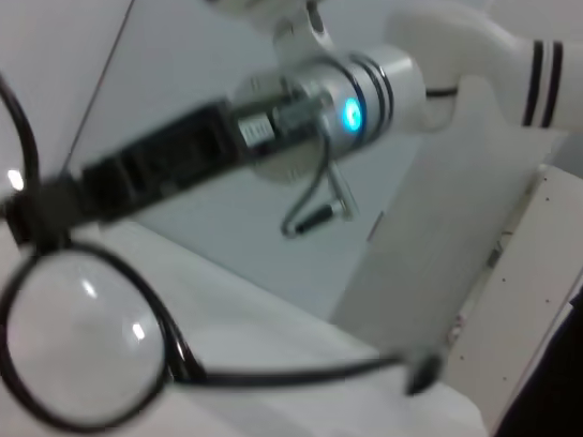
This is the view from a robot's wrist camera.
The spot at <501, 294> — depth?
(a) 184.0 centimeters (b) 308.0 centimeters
(a)
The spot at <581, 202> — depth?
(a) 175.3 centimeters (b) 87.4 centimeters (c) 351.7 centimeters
(a)
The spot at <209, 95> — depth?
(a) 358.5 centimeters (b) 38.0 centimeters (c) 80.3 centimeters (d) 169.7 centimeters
(c)
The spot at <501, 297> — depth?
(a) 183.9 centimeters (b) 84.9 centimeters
(a)
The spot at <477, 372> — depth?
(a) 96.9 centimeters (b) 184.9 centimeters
(b)
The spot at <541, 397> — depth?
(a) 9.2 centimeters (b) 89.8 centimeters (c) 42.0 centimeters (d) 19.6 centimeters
(b)
